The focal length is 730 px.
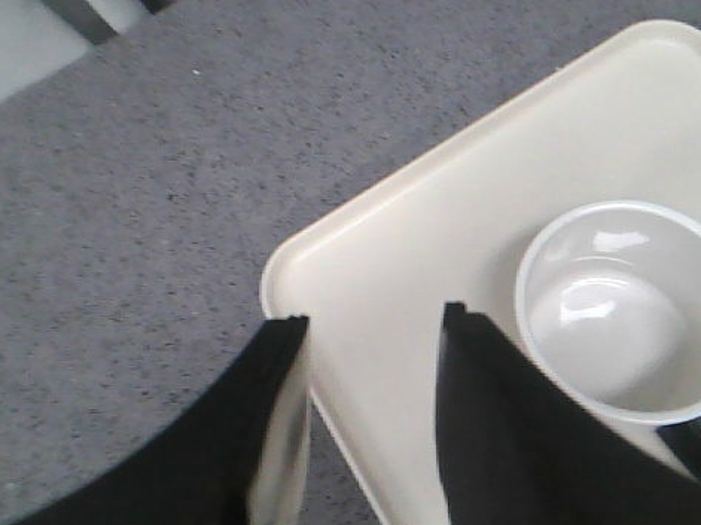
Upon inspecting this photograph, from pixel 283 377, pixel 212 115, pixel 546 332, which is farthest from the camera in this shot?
pixel 212 115

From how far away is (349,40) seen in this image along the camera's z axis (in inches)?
18.48

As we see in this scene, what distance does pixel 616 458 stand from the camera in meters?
0.077

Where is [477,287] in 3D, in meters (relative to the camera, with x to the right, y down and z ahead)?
(0.070, 0.014, 0.403)

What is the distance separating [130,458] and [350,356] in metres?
0.328

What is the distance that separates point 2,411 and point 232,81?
9.41 inches

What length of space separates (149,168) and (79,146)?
2.12 inches

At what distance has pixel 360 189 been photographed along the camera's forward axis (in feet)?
1.424

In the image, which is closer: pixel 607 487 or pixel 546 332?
pixel 607 487

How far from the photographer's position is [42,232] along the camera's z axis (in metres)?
0.464

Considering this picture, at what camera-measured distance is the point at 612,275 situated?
0.391m

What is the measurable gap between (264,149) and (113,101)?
0.114 meters

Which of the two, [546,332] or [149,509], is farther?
[546,332]

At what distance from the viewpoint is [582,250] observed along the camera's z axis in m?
0.362

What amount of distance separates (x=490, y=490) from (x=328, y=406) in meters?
0.300

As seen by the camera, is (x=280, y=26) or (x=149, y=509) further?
(x=280, y=26)

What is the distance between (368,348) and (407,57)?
0.188m

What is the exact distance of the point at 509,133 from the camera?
0.425 m

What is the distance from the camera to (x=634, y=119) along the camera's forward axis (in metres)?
0.414

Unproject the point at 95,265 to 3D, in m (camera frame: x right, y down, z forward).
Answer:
(-0.154, 0.001, 0.450)

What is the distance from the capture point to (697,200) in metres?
0.395

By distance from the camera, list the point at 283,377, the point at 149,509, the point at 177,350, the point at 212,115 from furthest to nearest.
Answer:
the point at 212,115, the point at 177,350, the point at 283,377, the point at 149,509

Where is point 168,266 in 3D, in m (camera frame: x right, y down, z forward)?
(-0.108, 0.002, 0.442)
